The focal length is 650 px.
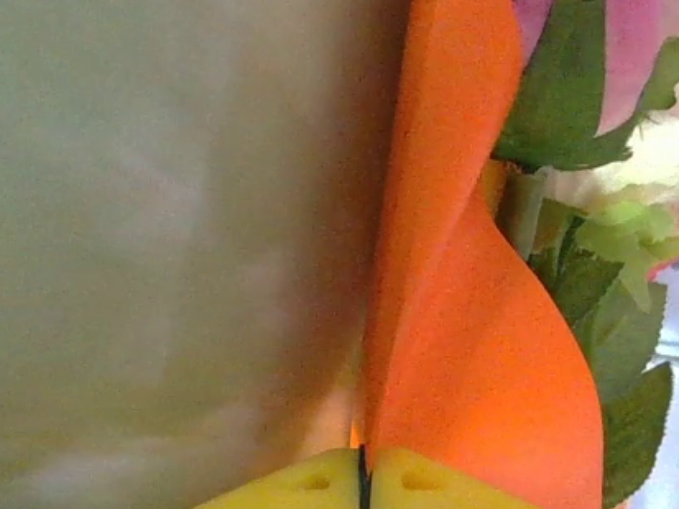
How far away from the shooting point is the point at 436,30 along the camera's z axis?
0.096 metres

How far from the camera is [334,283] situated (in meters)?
0.104

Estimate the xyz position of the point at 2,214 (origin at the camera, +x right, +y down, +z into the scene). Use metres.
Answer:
(-0.029, -0.003, 0.056)

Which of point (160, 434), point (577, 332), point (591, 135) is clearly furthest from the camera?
point (577, 332)

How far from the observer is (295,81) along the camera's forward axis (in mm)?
90

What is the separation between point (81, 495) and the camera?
0.216 feet

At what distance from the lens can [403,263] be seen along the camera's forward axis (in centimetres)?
9.6

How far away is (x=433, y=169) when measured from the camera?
0.319ft

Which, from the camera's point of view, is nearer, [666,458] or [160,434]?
[160,434]

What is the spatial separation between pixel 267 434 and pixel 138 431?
0.025 m

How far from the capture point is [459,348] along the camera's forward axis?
0.116 metres

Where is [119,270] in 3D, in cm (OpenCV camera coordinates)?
(-2.3, 0.2, 6.7)

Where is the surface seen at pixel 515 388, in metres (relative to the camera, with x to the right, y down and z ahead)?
(0.034, 0.026, 0.123)

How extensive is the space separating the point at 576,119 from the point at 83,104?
9.2cm

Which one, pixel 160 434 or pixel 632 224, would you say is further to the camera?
pixel 632 224

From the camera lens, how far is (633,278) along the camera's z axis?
0.512 ft

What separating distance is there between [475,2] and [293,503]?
77 mm

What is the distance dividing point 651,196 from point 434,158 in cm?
8.3

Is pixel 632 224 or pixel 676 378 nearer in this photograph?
pixel 632 224

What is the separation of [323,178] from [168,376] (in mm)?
39

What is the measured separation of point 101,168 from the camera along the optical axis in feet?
0.210

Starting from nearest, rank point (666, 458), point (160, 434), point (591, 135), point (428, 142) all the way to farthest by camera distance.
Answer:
point (160, 434) < point (428, 142) < point (591, 135) < point (666, 458)

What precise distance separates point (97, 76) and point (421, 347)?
0.069 metres
